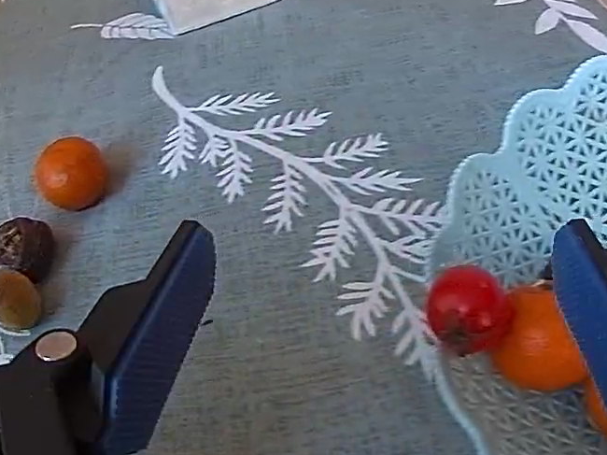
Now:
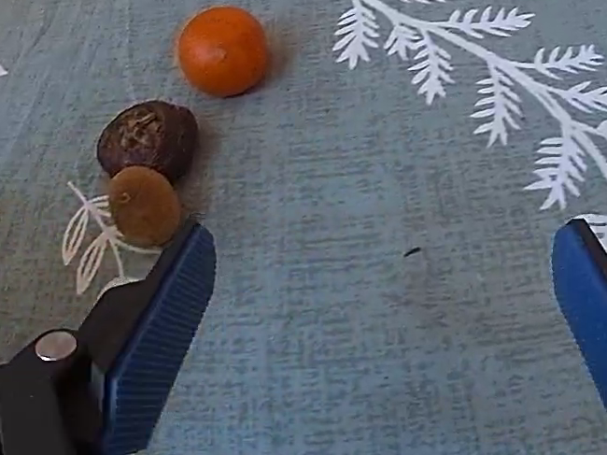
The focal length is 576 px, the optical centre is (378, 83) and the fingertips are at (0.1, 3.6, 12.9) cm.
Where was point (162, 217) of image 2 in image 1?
[26, 307]
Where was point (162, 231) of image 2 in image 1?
[26, 317]
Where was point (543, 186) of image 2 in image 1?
[317, 262]
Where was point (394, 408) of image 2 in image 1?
[190, 442]
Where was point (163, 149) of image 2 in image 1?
[25, 256]
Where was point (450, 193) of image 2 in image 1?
[240, 275]
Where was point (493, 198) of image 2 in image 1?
[274, 276]
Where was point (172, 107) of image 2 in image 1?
[31, 222]
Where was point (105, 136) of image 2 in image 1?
out of view
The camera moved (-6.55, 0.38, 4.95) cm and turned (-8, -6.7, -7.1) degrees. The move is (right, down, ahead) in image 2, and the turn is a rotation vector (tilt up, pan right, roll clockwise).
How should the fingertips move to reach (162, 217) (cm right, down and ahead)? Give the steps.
In image 1: (26, 307)
Lens distortion: too large to triangulate
Depth ≈ 18.2 cm
Right of the camera ≈ -7.3 cm
Down from the camera ≈ 4.5 cm
From the fingertips = (right, down, depth) - fingertips = (-7.3, 4.5, 18.2) - (0.1, 3.6, 12.9) = (-7.4, 0.9, 5.3) cm
Between the fingers? no
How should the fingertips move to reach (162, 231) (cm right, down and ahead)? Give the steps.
In image 1: (26, 317)
Lens distortion: too large to triangulate
Depth ≈ 18.2 cm
Right of the camera ≈ -7.4 cm
Down from the camera ≈ 5.0 cm
From the fingertips = (right, down, depth) - fingertips = (-7.4, 5.0, 18.2) - (0.1, 3.6, 12.9) = (-7.5, 1.4, 5.3) cm
Between the fingers? no
